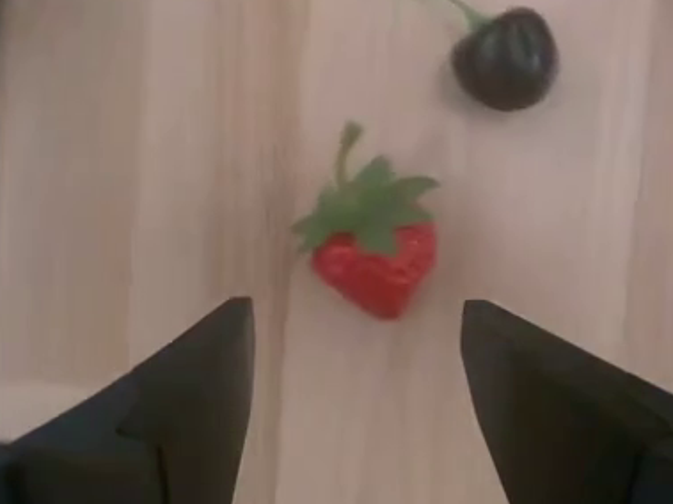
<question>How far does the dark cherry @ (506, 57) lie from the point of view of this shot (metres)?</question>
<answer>0.140 m</answer>
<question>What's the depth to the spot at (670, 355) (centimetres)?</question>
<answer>16.3 cm</answer>
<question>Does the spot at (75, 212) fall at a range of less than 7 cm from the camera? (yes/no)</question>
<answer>no</answer>
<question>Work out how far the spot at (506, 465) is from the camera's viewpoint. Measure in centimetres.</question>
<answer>9.1 cm</answer>
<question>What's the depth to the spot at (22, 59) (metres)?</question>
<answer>0.166 m</answer>
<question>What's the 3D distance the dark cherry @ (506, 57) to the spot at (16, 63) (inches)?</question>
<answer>5.5 in</answer>
